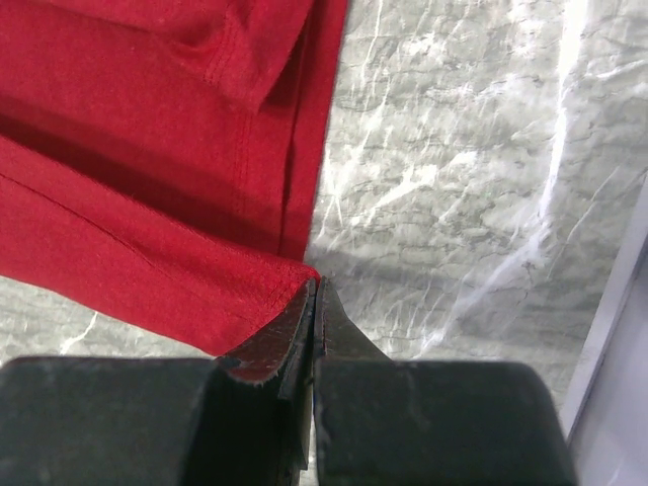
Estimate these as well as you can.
What is the distance between the camera and the point at [226, 133] in millimeters?
=> ~166 millimeters
The point at [595, 98] — depth in millimeters?
=> ~140 millimeters
Compute the depth of the point at [169, 237] in camera coordinates. Report lengths in millimeters.
=> ~180 millimeters
How far would I have to move to get from the point at [32, 54] to the point at [295, 184] in a straight line in millimeters?
=> ~128 millimeters
What's the z-distance of the point at [564, 135] from the camera in millimeters?
=> ~146 millimeters
